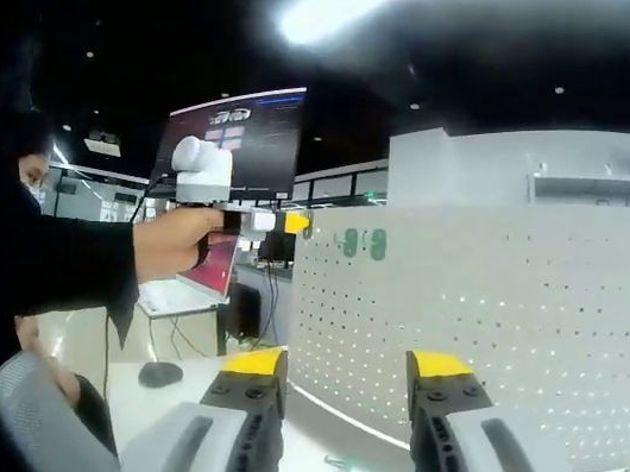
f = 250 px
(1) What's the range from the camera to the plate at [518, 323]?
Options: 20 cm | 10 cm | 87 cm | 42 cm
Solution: 20 cm
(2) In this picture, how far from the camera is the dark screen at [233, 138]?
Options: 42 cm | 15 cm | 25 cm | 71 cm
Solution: 71 cm
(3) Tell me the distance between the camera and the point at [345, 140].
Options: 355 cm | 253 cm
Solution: 355 cm
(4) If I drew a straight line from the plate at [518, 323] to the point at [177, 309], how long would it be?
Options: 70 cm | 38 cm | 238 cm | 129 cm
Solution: 70 cm
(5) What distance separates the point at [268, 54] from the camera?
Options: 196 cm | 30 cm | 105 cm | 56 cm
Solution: 196 cm
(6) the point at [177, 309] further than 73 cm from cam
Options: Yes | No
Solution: No
